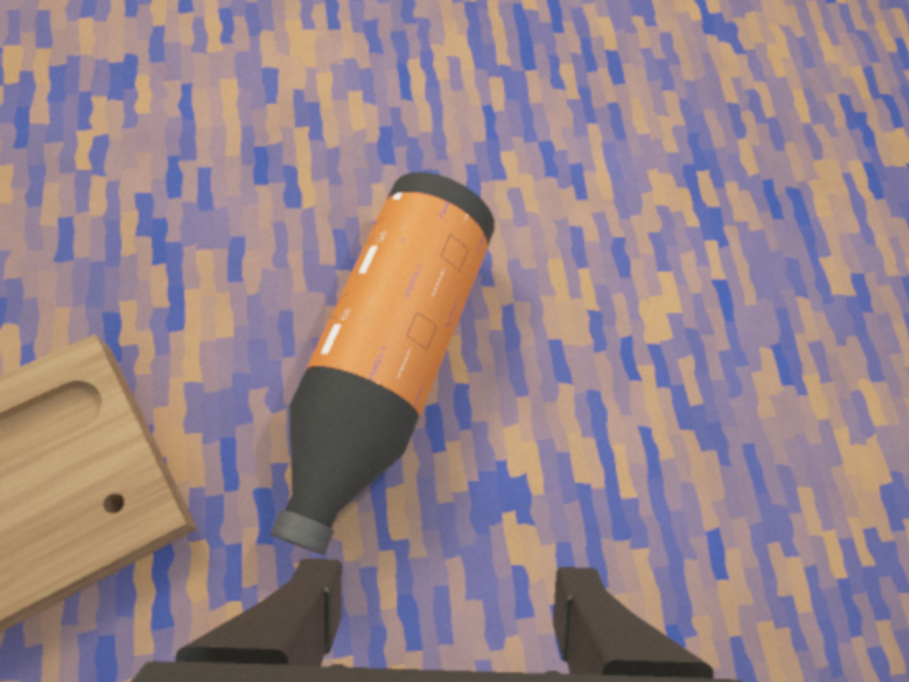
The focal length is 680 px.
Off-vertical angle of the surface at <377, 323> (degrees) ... 85°
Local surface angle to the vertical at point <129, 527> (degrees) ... 90°
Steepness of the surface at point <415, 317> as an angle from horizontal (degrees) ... 25°
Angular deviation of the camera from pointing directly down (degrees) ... 23°
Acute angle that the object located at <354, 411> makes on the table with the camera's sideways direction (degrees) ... 70°
